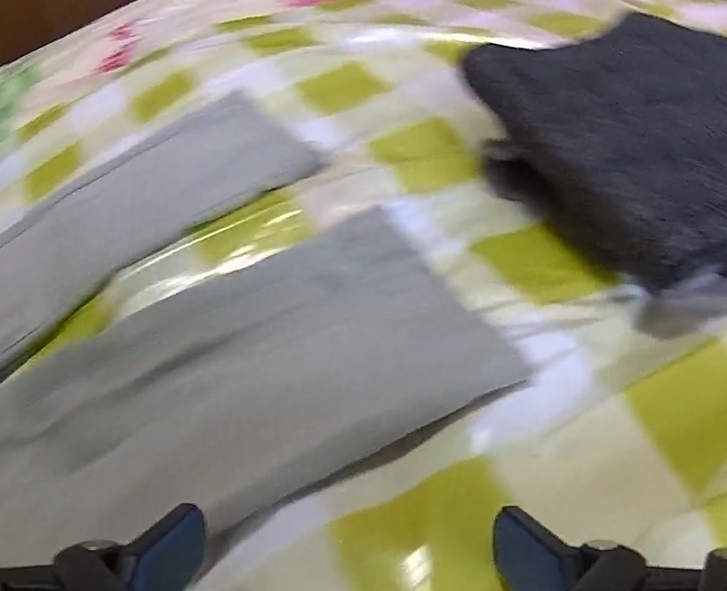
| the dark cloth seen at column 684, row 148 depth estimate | 245 millimeters |
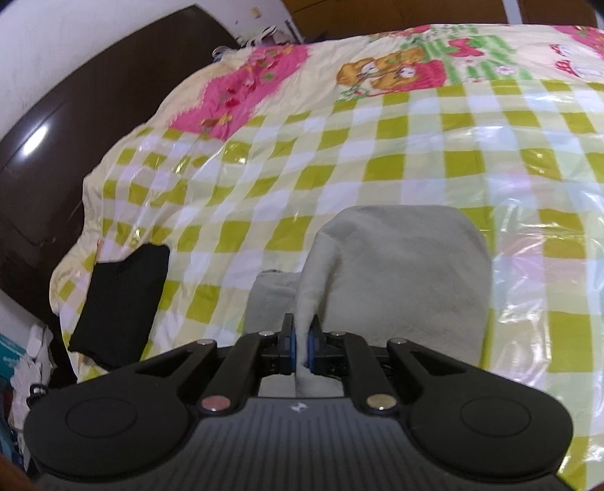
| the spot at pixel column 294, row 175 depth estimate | 449 millimeters |
